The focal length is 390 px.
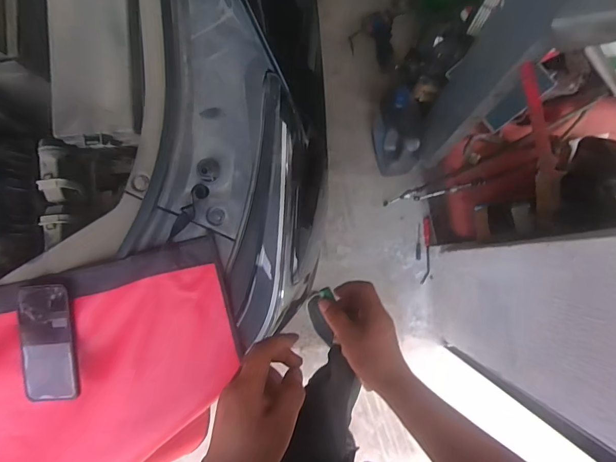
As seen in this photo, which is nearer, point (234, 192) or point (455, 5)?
point (234, 192)

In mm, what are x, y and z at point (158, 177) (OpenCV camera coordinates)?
(-210, -75, 543)

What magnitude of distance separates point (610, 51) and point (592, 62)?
1.84 inches

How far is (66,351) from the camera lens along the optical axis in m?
0.563

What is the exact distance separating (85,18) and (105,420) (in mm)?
608

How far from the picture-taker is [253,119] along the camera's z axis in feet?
1.842

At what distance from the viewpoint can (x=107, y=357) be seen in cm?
58.3

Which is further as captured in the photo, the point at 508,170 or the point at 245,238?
the point at 508,170

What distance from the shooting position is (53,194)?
2.008ft

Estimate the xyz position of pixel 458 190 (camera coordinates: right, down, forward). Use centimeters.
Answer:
(46.6, -12.5, 121.5)

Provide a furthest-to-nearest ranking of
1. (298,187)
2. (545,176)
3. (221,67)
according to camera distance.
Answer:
(545,176) > (298,187) > (221,67)

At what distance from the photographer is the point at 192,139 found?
1.829 feet

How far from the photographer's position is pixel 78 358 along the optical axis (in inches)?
22.33

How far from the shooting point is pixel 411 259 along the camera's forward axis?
129.7 centimetres

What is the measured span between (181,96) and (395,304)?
1013mm

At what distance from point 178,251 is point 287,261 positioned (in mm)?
169

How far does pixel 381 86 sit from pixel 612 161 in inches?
26.97

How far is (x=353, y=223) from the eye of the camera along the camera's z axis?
133.3 cm

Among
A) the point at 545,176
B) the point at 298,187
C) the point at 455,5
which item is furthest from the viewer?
the point at 455,5

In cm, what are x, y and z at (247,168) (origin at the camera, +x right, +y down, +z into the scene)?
(-8.9, -9.1, 56.5)

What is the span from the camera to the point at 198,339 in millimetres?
588

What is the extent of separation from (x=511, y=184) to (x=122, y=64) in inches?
40.32

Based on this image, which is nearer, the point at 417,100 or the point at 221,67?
the point at 221,67
